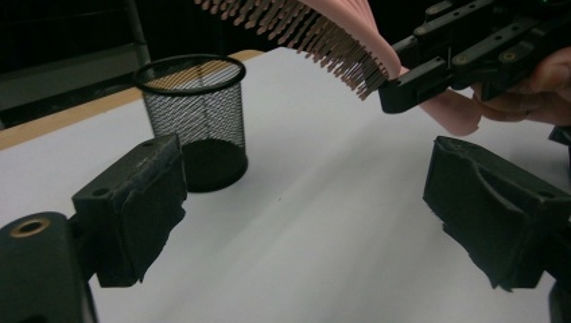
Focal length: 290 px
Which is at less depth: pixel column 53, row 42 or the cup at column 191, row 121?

cup at column 191, row 121

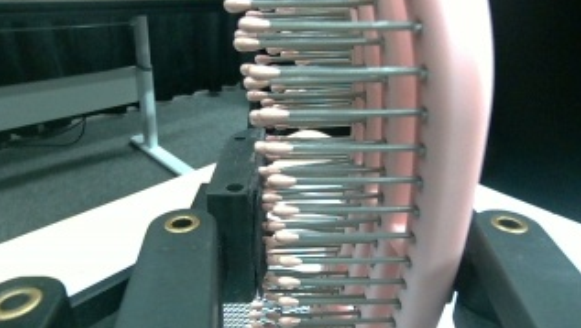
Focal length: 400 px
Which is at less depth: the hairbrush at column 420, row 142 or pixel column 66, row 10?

hairbrush at column 420, row 142

